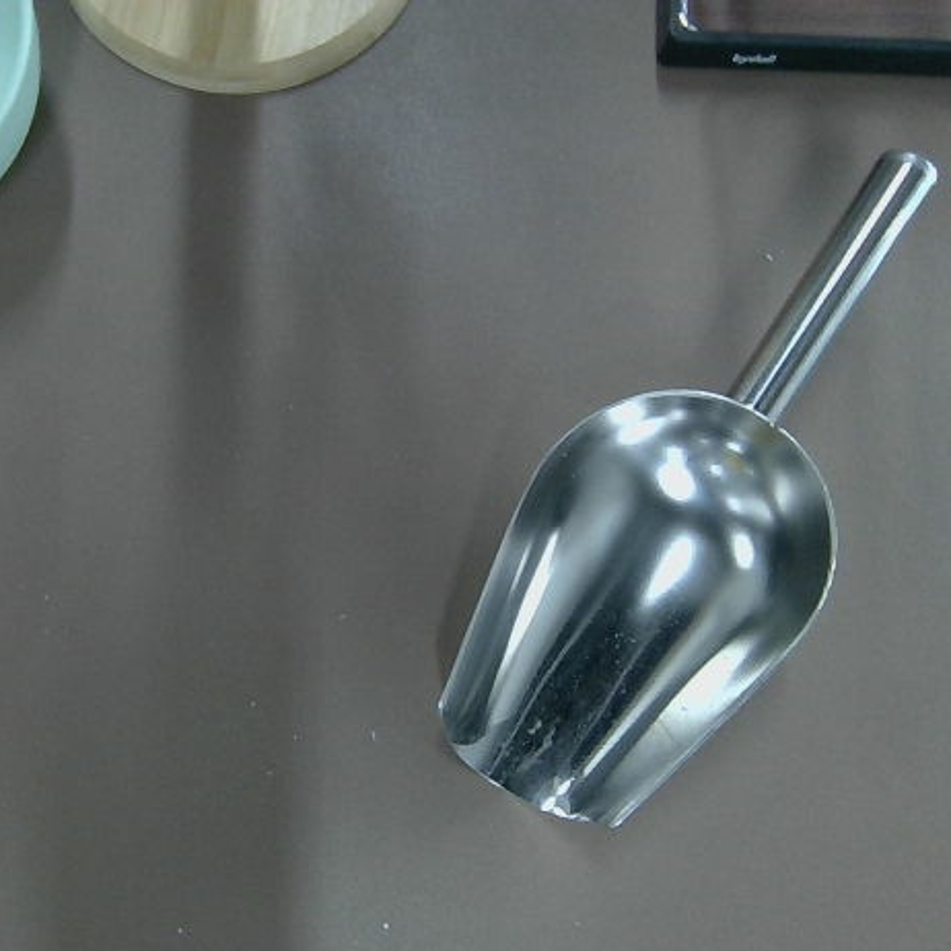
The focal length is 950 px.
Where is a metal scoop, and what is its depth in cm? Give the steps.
Pixel: (661, 567)
Opposite edges: (633, 398), (826, 592)
Span in the image = sqrt((826 - 633)**2 + (592 - 398)**2) = 274 px
Physical span ~ 8.4 cm
Depth = focal length * physical span / span in the image = 950 * 8.4 / 274 = 29.1 cm
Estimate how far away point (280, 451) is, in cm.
34.3
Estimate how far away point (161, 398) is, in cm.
34.6
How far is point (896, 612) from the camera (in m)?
0.332
